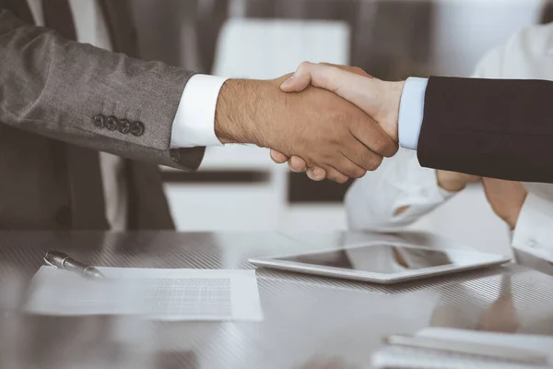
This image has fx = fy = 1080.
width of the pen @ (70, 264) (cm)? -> About 1.2 centimetres.
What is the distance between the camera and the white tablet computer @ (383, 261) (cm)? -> It's 111.5 centimetres away.
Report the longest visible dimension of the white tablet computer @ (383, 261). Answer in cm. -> About 26.3 centimetres, I think.
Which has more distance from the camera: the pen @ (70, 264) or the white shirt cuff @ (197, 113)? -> The white shirt cuff lies farther out.
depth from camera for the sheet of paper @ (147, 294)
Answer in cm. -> Somewhere near 97.3 centimetres.
